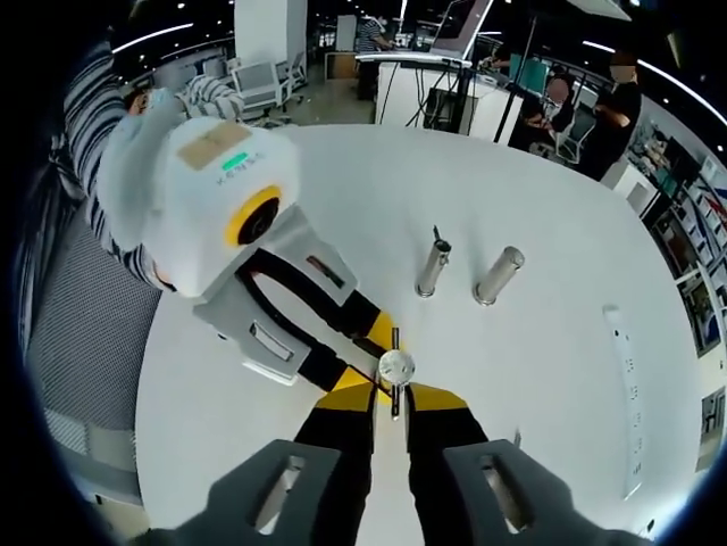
[request] What's the z-distance of the point at (x=232, y=428) from the camera? I need it in cm. Return JSON.
[reply] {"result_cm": 13.9}
[request] Taking depth into account, what's the distance between the point at (x=333, y=204) and the point at (x=414, y=298)? I need it in cm. Return JSON.
[reply] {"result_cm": 15.6}
[request] Tell me the distance from the camera to the point at (x=211, y=386). I need it in cm. Return JSON.
[reply] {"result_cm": 15.5}
[request] I'm checking: the point at (x=301, y=93) further than 100 cm from the camera? Return JSON.
[reply] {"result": true}
[request] What depth does the camera see the point at (x=414, y=298) at? I need it in cm. Return JSON.
[reply] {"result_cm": 21.7}
